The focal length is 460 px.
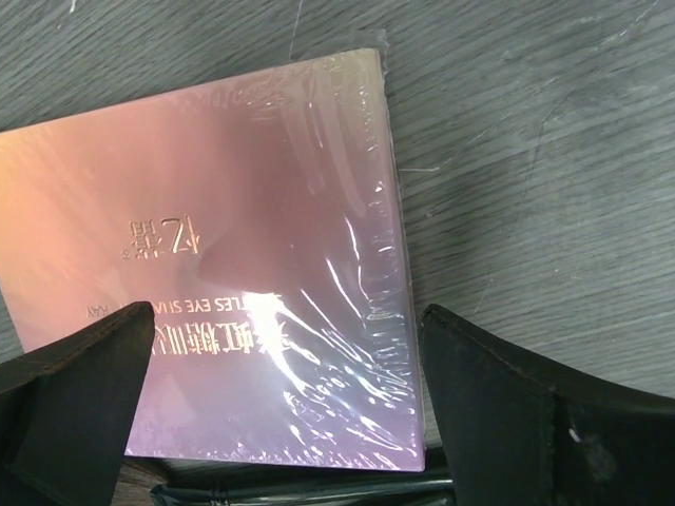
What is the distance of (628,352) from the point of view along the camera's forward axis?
15.6 cm

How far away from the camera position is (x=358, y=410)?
0.167 m

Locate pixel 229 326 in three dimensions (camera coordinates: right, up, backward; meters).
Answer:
(-0.040, -0.027, -0.167)

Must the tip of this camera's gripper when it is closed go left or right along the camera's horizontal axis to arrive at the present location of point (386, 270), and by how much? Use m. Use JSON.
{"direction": "right", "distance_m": 0.033}

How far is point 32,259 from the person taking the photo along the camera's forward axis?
17.6 cm

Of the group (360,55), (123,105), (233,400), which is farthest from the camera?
(233,400)

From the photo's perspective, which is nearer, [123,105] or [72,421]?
[72,421]

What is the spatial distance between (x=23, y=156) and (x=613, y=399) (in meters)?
0.192

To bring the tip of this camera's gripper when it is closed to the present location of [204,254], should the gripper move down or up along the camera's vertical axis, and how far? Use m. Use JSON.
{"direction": "up", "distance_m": 0.019}

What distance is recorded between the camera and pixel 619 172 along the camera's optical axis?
14.0 cm

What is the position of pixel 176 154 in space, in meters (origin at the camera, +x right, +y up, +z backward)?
(-0.055, 0.033, -0.150)

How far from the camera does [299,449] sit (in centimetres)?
17.8

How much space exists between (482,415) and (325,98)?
93 millimetres

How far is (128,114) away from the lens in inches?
5.90

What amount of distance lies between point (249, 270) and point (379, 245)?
46mm

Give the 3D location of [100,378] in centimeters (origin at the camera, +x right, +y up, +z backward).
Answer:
(-5.7, -3.0, -10.4)

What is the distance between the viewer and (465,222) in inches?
6.00

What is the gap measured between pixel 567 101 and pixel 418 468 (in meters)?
0.132

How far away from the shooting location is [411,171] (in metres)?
0.150

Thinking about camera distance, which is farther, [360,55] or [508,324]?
[508,324]

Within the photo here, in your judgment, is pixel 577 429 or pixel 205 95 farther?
pixel 205 95

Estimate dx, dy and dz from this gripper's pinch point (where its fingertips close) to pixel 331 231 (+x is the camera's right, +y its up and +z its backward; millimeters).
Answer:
(16, 27, 1)

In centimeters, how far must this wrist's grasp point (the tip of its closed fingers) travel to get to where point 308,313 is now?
1.3

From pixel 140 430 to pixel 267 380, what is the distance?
72 millimetres

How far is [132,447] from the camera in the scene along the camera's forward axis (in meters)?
0.198

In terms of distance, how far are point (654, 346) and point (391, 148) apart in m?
0.105

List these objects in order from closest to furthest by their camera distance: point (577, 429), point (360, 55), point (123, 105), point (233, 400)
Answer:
point (577, 429) → point (360, 55) → point (123, 105) → point (233, 400)
